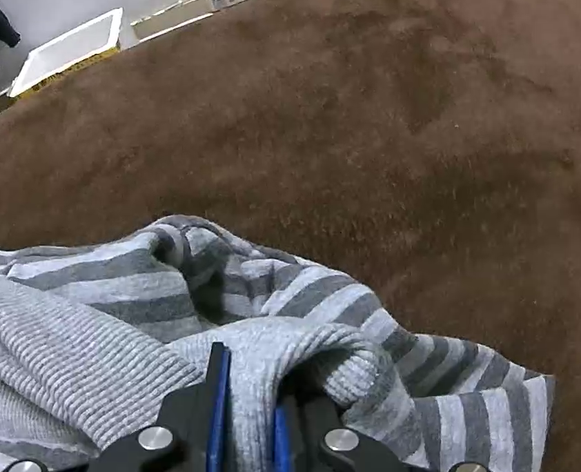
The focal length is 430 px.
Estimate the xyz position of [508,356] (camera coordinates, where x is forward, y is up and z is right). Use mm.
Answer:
(156, -49, 92)

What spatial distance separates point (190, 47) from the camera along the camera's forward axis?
0.299 meters

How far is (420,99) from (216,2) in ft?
3.608

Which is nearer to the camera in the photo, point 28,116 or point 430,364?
point 430,364

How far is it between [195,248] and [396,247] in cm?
9.0

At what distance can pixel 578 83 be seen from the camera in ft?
0.716

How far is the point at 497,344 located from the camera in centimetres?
15.9

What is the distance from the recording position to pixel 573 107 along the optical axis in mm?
210

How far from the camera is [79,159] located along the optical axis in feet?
0.854

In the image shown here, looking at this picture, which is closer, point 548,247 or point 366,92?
point 548,247

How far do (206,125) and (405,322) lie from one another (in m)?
0.165

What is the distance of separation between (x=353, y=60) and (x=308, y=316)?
182 millimetres

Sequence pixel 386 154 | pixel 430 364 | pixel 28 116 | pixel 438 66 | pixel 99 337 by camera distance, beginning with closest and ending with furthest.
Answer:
pixel 99 337
pixel 430 364
pixel 386 154
pixel 438 66
pixel 28 116

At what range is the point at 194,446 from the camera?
7.4 centimetres

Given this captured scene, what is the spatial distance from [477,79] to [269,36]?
0.149 m

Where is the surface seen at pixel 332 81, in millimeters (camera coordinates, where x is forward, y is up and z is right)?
(251, 95, 28)

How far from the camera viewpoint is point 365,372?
0.100 m

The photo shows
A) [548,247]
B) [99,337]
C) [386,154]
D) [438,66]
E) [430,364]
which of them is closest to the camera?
[99,337]

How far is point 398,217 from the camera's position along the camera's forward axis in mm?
199

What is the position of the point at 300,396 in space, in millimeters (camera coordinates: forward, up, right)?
(93, -37, 3)

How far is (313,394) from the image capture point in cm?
9.4

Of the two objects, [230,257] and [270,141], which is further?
[270,141]

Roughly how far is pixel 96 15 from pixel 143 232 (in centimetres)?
117.9
